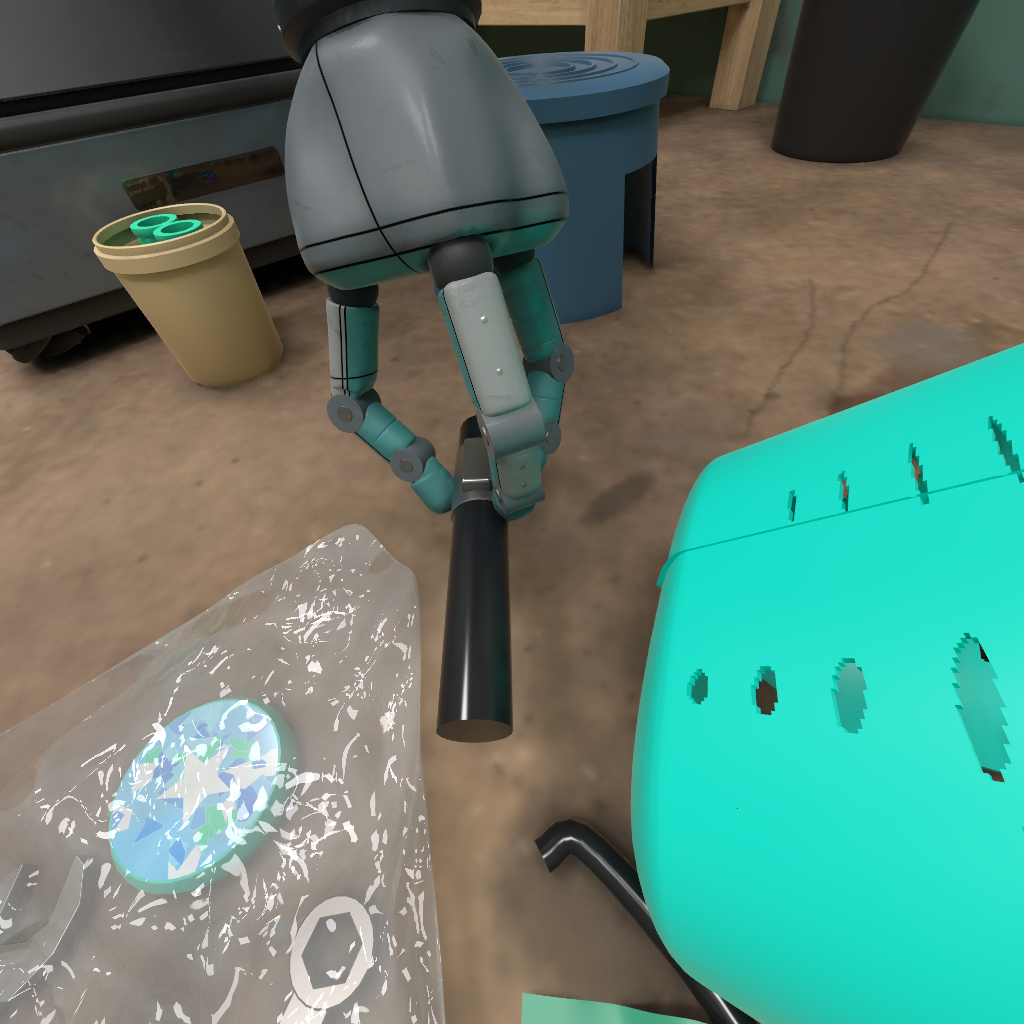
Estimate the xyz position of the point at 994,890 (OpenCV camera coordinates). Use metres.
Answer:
(0.066, 0.052, 0.065)

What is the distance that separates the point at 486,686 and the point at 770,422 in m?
0.30

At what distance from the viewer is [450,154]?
0.12 m

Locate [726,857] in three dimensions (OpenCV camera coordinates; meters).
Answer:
(0.041, 0.067, 0.091)

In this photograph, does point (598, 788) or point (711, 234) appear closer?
point (598, 788)

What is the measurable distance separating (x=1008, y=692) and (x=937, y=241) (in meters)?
0.69

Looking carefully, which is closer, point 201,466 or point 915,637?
point 915,637

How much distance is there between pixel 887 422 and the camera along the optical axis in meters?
0.12

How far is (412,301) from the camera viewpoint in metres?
0.51

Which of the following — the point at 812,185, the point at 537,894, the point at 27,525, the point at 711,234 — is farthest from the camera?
the point at 812,185

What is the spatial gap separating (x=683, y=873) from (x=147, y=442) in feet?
1.47

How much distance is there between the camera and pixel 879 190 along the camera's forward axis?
0.65 metres

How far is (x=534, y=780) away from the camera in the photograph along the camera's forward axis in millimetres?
202

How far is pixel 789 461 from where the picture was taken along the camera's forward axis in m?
0.14

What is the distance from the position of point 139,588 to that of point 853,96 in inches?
40.79

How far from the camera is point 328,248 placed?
136mm

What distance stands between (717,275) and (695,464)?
305 mm

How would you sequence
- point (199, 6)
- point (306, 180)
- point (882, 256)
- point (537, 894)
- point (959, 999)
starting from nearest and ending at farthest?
point (959, 999)
point (306, 180)
point (537, 894)
point (199, 6)
point (882, 256)

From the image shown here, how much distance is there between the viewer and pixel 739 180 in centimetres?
70.9

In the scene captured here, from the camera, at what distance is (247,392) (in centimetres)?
41.3

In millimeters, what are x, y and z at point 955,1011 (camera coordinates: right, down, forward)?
(63, 71, 66)

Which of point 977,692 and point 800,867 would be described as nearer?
point 800,867
